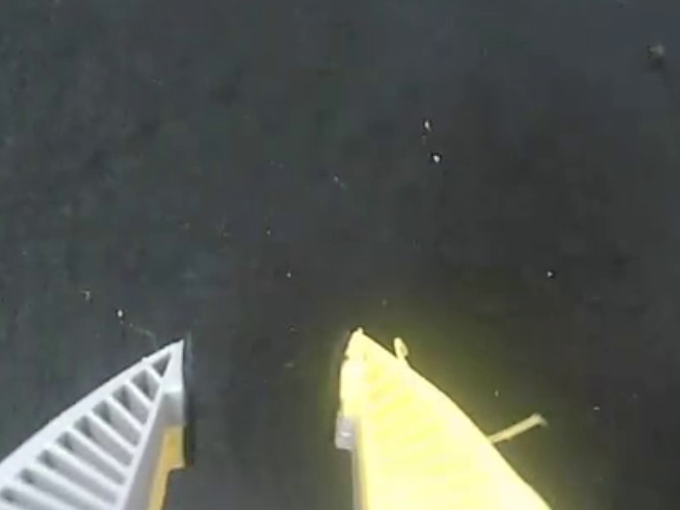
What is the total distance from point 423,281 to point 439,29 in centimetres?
7.7

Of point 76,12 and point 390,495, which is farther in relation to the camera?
point 76,12

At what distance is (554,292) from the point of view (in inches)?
8.42

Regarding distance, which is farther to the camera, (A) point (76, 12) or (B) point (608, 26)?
(B) point (608, 26)

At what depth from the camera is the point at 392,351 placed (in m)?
0.199

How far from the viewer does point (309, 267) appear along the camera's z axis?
0.200 meters

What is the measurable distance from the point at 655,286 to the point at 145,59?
15.4 cm

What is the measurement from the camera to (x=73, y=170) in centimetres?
19.2

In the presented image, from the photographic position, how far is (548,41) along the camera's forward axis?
0.236 m

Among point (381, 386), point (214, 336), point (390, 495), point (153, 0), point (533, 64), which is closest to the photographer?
point (390, 495)

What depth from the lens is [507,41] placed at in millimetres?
233

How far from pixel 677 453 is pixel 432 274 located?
0.079 m

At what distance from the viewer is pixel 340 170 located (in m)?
0.210

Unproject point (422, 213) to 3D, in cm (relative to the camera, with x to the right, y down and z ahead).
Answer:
(2.2, -1.1, 21.2)

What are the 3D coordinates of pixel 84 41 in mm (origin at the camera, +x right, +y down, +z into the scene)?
(-69, -58, 203)

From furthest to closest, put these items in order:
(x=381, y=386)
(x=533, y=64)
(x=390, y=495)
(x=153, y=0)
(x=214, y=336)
(x=533, y=64), (x=153, y=0), (x=214, y=336), (x=381, y=386), (x=390, y=495)

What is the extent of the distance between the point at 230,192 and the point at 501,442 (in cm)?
9.5

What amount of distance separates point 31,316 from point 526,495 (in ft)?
0.441

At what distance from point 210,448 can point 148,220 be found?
0.196 feet

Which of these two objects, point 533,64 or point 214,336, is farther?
point 533,64

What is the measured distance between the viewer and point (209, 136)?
20.4 cm

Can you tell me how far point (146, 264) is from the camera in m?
0.191

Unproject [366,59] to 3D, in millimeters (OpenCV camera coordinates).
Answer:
(8, -56, 221)
